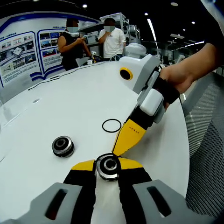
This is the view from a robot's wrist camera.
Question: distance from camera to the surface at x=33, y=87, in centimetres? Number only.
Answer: 62.6

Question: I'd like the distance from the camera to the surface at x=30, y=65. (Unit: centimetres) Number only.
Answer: 133.4

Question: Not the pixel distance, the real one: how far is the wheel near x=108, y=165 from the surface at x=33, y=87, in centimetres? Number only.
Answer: 87.5

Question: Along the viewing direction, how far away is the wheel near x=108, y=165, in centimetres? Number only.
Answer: 12.1

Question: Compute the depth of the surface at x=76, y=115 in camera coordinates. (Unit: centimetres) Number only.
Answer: 26.0

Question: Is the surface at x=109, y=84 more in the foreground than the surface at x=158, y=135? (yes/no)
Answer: no

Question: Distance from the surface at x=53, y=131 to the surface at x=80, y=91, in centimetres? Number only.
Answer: 24.6

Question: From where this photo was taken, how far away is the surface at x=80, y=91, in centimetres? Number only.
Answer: 41.2

